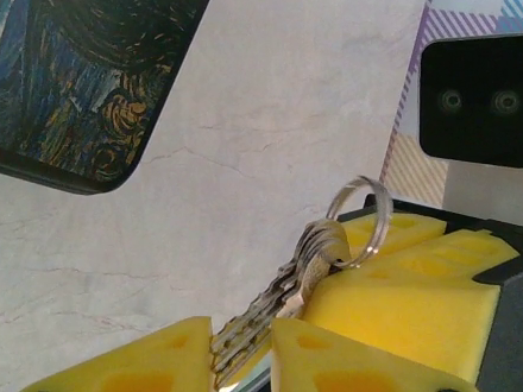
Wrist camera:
<question>If the end effector should aim straight at the key located at (x=264, y=313), what in-plane move is needed (centimeters)?</question>
<answer>right 0.4 centimeters and up 0.5 centimeters</answer>
